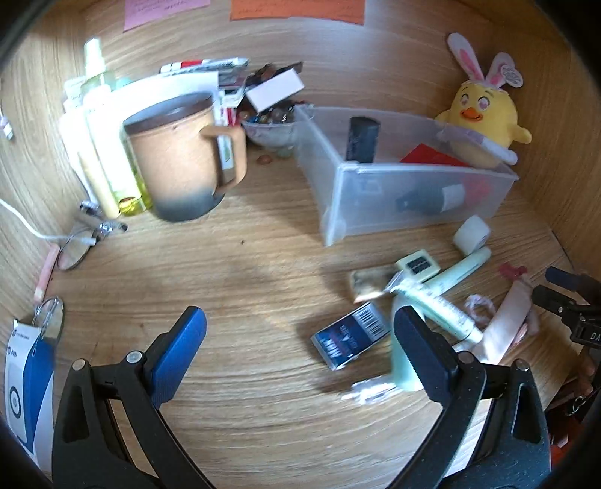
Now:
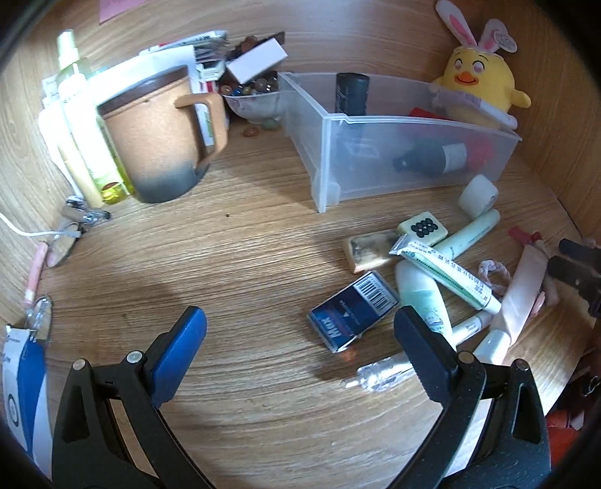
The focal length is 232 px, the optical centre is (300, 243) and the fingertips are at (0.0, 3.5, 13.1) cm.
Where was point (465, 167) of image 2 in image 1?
[462, 205]
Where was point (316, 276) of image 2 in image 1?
[321, 303]
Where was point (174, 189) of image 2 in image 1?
[193, 212]
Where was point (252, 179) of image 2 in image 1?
[265, 208]
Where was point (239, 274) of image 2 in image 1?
[253, 297]
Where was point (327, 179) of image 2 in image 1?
[336, 217]
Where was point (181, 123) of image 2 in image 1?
[204, 152]
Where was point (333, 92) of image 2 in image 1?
[346, 136]
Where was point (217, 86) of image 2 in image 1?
[235, 111]
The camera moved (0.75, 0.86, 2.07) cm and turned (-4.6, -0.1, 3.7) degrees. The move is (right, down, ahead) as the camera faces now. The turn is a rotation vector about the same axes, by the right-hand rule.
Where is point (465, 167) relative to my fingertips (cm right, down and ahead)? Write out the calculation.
Same point in image 1: (462, 205)
Lens distortion: too large to triangulate
Depth by eye: about 18.1 cm
Right of the camera: about 16.7 cm
Down from the camera: about -7.7 cm
From the fingertips = (right, down, depth) - fingertips = (16.7, -7.7, 18.1) - (0.0, 3.5, 13.1) = (16.7, -11.2, 5.0) cm
Would the fingertips close on that exact spot? no
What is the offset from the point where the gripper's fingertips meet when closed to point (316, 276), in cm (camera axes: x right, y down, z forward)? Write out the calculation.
Same point in image 1: (321, 303)
Lens distortion: small
With the camera's turn undone = (321, 303) rotated by (4.6, 0.1, -3.7) degrees = (324, 282)
Shift in x = 324 - 316 = 8 px, too small to triangulate
Depth by eye: about 14.4 cm
Right of the camera = (x - centre x) * depth / focal length = (316 - 300) * 14.4 / 232 = 1.0 cm
Down from the camera = (y - centre y) * depth / focal length = (276 - 243) * 14.4 / 232 = 2.0 cm
From the fingertips = (right, down, depth) - fingertips = (1.0, 2.0, 14.4) - (0.0, 3.5, 13.1) = (1.0, -1.5, 1.3) cm
Would the fingertips close on that exact spot? no
